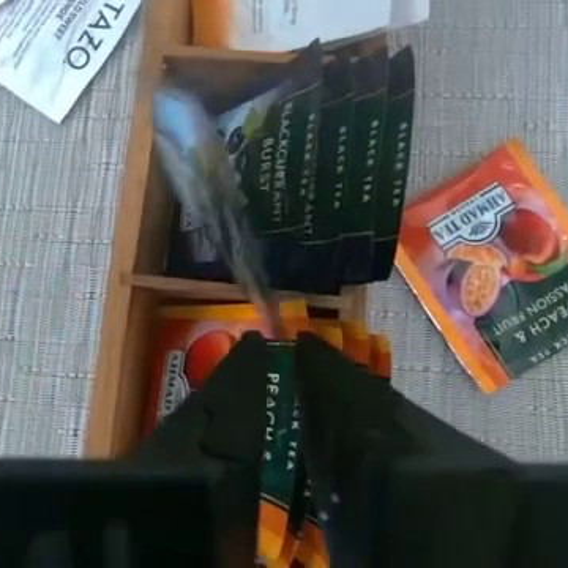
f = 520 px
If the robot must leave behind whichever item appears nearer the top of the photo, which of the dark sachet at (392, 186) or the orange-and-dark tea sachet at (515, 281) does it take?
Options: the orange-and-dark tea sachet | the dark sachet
the orange-and-dark tea sachet
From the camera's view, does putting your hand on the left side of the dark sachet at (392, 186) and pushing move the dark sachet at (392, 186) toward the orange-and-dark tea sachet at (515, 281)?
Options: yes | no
yes
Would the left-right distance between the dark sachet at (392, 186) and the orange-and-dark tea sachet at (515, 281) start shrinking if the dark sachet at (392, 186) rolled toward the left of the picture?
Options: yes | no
no
